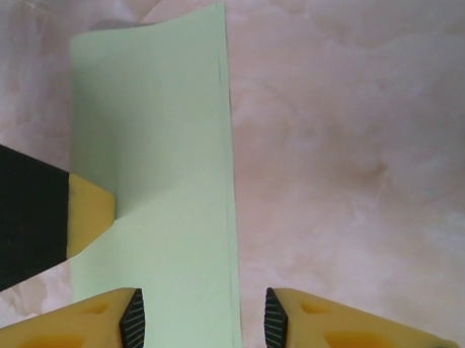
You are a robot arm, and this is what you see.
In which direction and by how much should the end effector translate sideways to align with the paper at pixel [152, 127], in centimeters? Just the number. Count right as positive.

-2.6

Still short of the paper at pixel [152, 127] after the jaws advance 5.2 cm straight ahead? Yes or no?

yes

